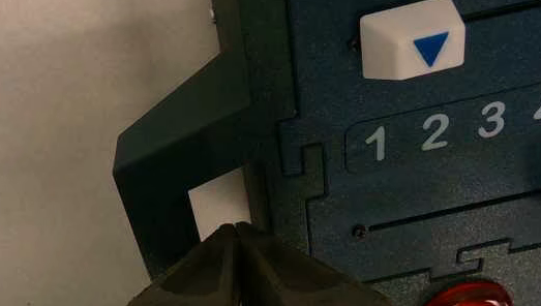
Give me the depth of the spot at pixel <88, 57>. In mm, please.

The estimated depth of the spot at pixel <88, 57> from the camera is 180 millimeters.

Give me the depth of the spot at pixel <383, 175>. In mm, please.

The estimated depth of the spot at pixel <383, 175> from the camera is 123 millimeters.

Give me the depth of the spot at pixel <48, 243>. In mm, please.

The estimated depth of the spot at pixel <48, 243> from the camera is 217 millimeters.

